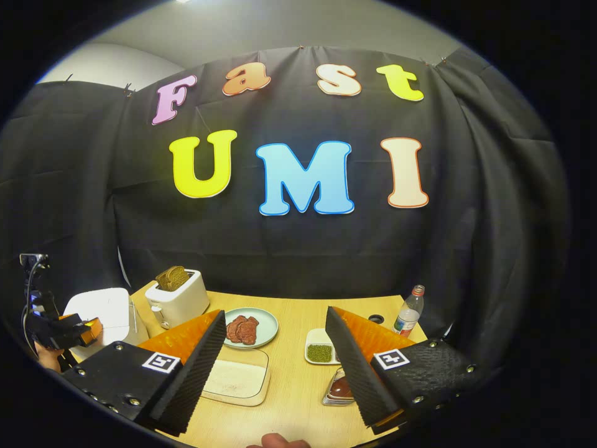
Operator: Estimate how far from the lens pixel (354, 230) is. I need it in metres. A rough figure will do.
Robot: 0.70 metres
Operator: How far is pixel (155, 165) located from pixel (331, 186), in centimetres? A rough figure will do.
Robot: 76 centimetres
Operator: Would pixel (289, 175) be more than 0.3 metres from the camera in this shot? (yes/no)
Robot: yes
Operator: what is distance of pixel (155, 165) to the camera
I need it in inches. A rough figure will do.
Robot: 27 inches
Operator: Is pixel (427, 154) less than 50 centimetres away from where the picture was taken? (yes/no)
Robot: no
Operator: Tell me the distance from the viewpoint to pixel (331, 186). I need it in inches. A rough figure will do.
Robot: 27 inches
